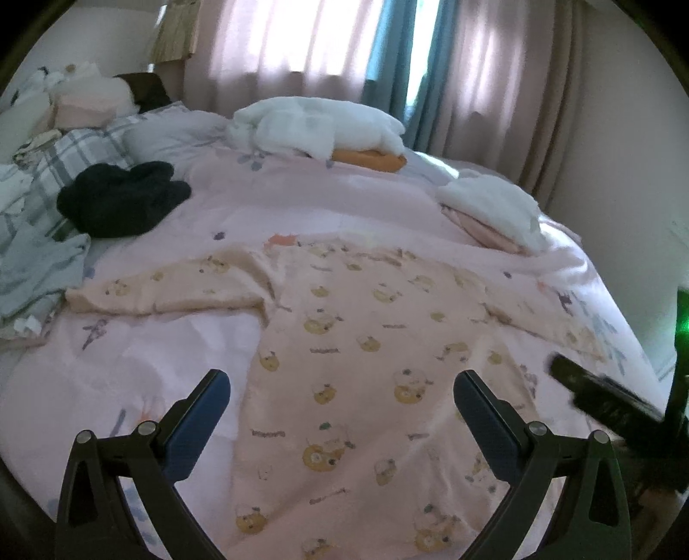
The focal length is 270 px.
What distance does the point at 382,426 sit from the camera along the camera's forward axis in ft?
0.722

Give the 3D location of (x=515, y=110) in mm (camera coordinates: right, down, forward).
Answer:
(925, -999, 945)

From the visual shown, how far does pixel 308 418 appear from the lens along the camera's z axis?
216 mm

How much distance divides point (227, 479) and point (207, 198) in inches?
22.68

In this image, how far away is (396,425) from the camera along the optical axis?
22.2 cm

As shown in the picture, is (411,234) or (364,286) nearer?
(364,286)

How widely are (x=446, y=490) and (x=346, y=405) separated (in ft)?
0.410

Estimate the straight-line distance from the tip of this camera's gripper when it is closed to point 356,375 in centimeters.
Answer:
14.0

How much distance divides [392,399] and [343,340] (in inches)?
3.42

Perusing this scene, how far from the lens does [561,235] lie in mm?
663

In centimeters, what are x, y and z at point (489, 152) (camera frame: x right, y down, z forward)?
(78.6, -76.6, 112.4)

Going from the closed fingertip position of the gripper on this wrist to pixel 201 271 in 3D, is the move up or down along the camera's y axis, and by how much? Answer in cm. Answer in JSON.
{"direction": "up", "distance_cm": 7.0}

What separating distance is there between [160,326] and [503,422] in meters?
0.332

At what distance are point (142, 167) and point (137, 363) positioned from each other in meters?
0.439

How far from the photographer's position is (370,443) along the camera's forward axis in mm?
205

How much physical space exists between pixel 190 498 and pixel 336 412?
0.156m

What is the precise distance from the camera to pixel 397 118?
1.050 meters

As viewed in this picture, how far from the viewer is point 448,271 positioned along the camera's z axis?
0.450 metres

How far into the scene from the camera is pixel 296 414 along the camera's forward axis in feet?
0.710

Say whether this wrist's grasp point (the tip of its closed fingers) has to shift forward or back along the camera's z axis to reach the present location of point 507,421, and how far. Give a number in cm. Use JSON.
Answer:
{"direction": "back", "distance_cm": 6.5}

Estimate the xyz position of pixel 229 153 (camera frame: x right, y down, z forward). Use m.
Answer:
(-0.299, -0.372, 0.582)

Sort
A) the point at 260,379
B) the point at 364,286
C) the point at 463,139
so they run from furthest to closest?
the point at 463,139
the point at 364,286
the point at 260,379

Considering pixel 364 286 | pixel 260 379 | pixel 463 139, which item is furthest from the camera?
pixel 463 139

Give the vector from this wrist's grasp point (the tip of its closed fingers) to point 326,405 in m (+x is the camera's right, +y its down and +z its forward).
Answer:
(-0.015, 0.066, 0.100)

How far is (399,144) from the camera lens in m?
0.699

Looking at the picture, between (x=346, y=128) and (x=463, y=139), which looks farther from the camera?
(x=463, y=139)

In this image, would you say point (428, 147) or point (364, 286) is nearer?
point (364, 286)
